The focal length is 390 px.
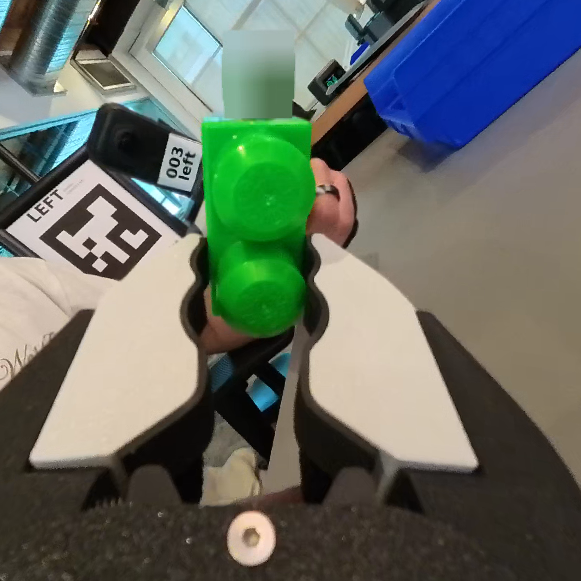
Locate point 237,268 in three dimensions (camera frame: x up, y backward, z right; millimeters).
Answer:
(7, -110, -16)

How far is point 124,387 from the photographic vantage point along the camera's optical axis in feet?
0.236

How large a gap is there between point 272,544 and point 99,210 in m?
0.745

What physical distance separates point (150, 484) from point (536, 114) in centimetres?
38.9

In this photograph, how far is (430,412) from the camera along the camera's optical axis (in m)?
0.074

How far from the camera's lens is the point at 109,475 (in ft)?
0.200

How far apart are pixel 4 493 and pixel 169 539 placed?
0.090ft

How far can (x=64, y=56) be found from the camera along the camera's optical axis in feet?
10.625

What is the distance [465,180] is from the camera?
339mm

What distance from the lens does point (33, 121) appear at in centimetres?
301.8

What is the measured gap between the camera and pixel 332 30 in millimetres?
4419

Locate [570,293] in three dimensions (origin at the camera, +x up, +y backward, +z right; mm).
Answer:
(0, -186, 123)

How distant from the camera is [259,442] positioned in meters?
0.627

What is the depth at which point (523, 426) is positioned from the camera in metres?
0.073

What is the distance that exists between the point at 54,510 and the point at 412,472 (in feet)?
0.175

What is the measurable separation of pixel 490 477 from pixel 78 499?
0.204ft

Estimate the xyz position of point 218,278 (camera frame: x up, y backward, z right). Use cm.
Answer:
(0.4, -11.7, -2.3)
